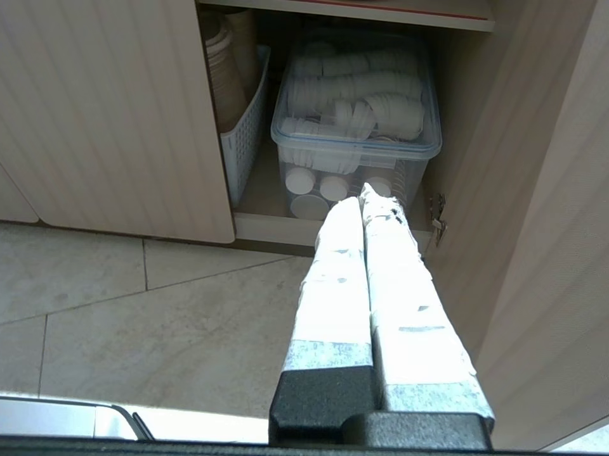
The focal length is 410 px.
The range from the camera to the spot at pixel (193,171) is 72.5 cm.
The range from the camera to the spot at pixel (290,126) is 73.4 cm.
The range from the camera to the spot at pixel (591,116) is 35.7 cm.
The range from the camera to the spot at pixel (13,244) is 92.0 cm.
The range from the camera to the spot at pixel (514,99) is 48.8 cm.
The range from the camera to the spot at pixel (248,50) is 84.0 cm.
